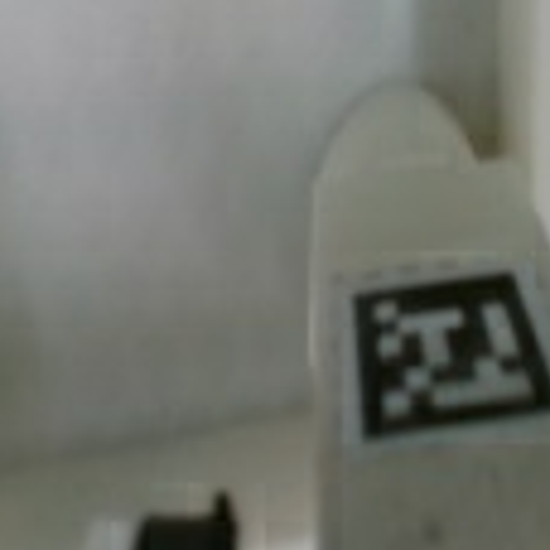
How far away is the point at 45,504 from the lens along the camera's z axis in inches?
5.64

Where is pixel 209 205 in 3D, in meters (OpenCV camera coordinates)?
(-0.012, -0.007, 0.142)

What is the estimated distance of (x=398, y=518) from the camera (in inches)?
2.79

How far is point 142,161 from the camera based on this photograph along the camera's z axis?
0.141 m

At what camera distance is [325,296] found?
9.7 cm

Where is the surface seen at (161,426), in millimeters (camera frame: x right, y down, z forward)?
(-21, 16, 151)

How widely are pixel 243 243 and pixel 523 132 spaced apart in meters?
0.053

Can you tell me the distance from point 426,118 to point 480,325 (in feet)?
0.151

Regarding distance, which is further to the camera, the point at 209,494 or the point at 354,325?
the point at 209,494

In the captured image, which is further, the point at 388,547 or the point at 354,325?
the point at 354,325

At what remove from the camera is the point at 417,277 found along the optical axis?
96 mm

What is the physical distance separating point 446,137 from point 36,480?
8.2cm

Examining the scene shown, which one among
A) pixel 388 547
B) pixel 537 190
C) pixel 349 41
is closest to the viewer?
pixel 388 547

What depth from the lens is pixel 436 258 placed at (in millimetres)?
98

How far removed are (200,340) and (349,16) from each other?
4.4 cm

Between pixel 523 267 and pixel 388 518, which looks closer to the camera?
pixel 388 518

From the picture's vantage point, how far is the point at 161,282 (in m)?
0.145

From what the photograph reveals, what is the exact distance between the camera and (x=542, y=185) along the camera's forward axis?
113 mm

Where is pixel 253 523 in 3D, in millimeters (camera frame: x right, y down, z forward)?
(-3, 23, 128)

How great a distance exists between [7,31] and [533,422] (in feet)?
0.326

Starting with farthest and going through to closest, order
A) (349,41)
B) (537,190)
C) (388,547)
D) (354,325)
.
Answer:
(349,41) → (537,190) → (354,325) → (388,547)

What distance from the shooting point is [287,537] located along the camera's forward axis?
12.6cm
